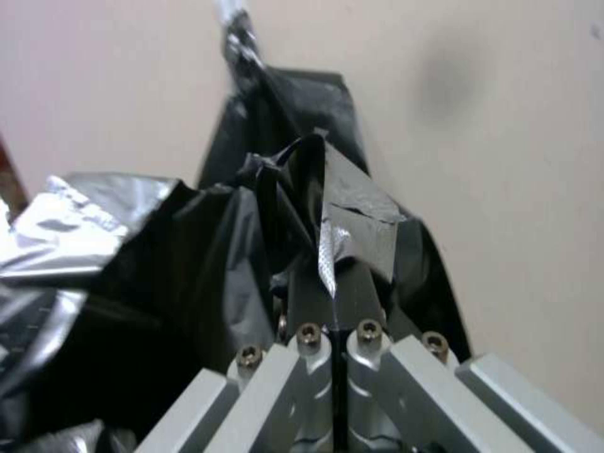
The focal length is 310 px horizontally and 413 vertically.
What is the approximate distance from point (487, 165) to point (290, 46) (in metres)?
0.307

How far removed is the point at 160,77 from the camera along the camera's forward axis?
52.4 centimetres

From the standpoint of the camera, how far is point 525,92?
15.27 inches

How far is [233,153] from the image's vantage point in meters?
0.447

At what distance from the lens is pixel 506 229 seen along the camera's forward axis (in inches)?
16.92

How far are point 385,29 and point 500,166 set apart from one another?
211 millimetres

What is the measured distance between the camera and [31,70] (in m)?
0.597

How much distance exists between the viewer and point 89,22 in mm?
539

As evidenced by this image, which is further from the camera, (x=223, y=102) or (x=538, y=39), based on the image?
(x=223, y=102)

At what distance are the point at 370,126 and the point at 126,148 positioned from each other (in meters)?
0.453

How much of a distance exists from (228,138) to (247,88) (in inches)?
2.43

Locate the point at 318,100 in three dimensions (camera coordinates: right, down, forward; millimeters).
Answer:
(20, -123, 394)

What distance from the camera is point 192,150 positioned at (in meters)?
0.536

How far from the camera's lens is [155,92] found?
1.748 ft

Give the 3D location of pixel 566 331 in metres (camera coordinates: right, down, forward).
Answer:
(0.384, 0.114, 0.438)

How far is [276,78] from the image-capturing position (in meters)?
0.421

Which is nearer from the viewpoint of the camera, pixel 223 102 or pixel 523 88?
pixel 523 88

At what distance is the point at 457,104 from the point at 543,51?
0.103 m

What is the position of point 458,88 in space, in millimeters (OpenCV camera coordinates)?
(209, -140, 407)

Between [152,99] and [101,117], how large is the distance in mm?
123
